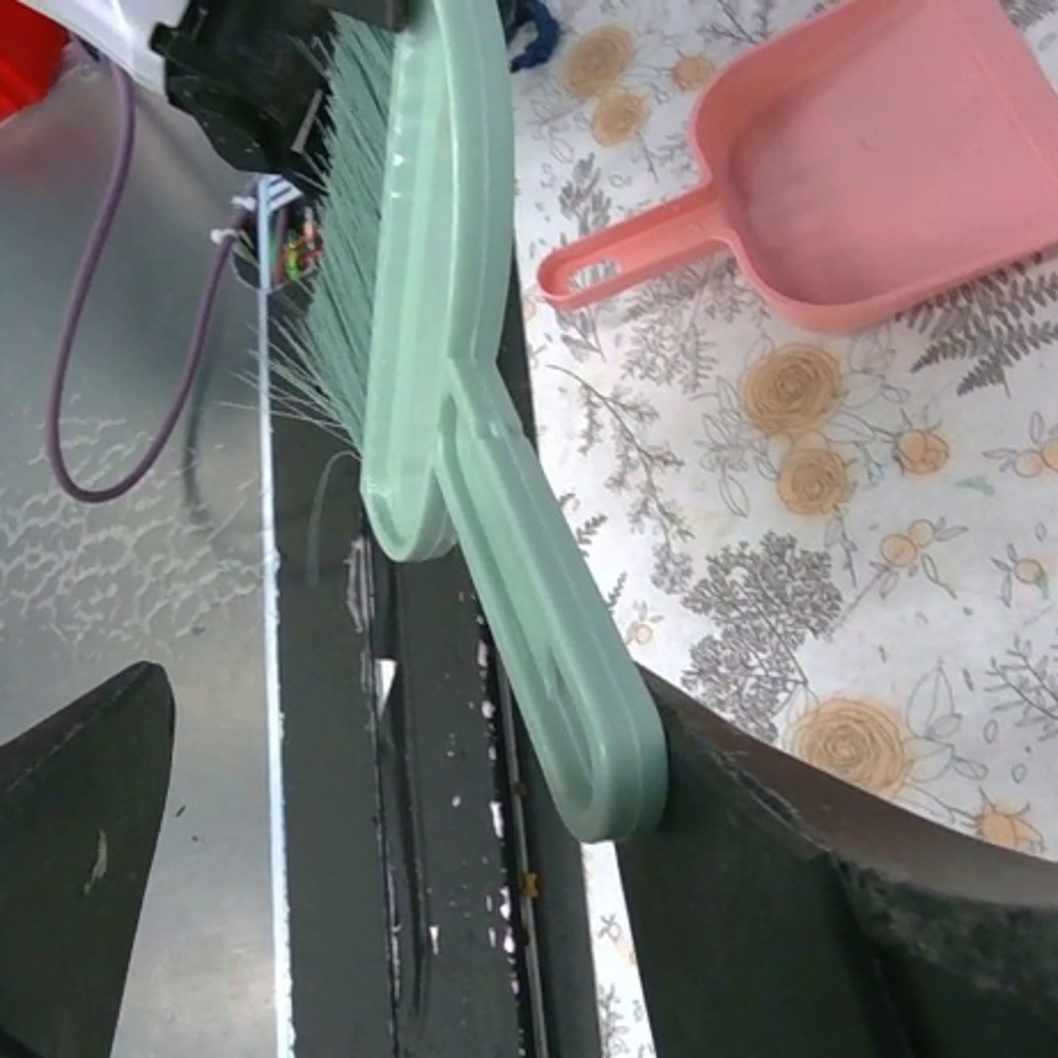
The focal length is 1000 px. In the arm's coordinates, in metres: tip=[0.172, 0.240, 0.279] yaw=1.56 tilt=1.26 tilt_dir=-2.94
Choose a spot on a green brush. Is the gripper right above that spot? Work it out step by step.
Green brush: pixel (389, 372)
Where the gripper would land: (810, 805)
Gap right in the picture ≈ -0.005 m
Gap up in the picture ≈ 0.058 m
Picture right, in the arm's axes = (cos(yaw), sin(yaw)) = (cos(1.56), sin(1.56)) = (0.011, 1.000)
Picture up, in the arm's axes = (-sin(yaw), cos(yaw)) = (-1.000, 0.011)
Move = gap right × picture right + gap up × picture up = -0.005 × (0.011, 1.000) + 0.058 × (-1.000, 0.011) = (-0.058, -0.004) m
Goal = tip + move = (0.172, 0.240) + (-0.058, -0.004) = (0.114, 0.236) m
Distance to move = √((-0.058)² + (-0.004)²) = 0.058 m
Lined up (within 0.02 m)? 0.058 ≥ 0.02, so no
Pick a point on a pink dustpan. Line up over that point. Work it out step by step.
Pink dustpan: pixel (903, 166)
Where the gripper would land: (810, 805)
Gap right in the picture ≈ 0.070 m
Gap up in the picture ≈ 0.247 m
Picture right, in the arm's axes = (cos(yaw), sin(yaw)) = (cos(1.56), sin(1.56)) = (0.011, 1.000)
Picture up, in the arm's axes = (-sin(yaw), cos(yaw)) = (-1.000, 0.011)
Move = gap right × picture right + gap up × picture up = 0.070 × (0.011, 1.000) + 0.247 × (-1.000, 0.011) = (-0.246, 0.073) m
Goal = tip + move = (0.172, 0.240) + (-0.246, 0.073) = (-0.074, 0.313) m
Distance to move = √((-0.246)² + 0.073²) = 0.257 m
Lined up before moving (within 0.02 m)? 0.257 ≥ 0.02, so no
